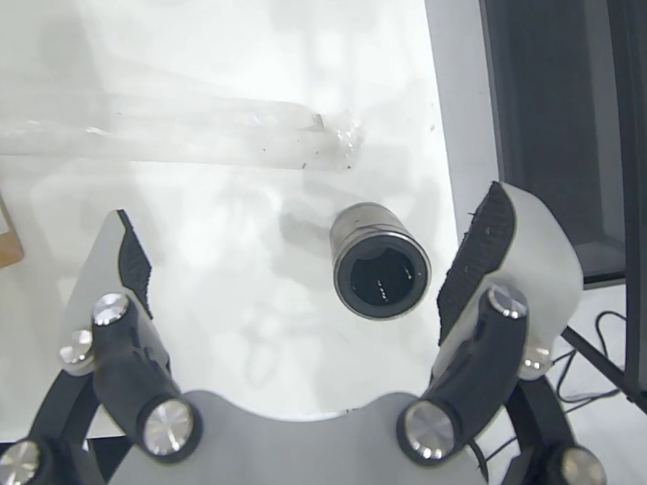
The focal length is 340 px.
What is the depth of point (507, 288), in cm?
7.8
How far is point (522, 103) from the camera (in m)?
0.75
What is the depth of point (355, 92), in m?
0.23
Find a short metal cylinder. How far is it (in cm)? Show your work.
Pixel: (381, 270)
Endpoints: (332, 264), (426, 256)
Apparent span = √((426 − 332)² + (264 − 256)²) = 94 px
True span ≈ 4.9 cm
Depth = focal length × true span / apparent span = 340 × 4.9 / 94 = 17.7 cm
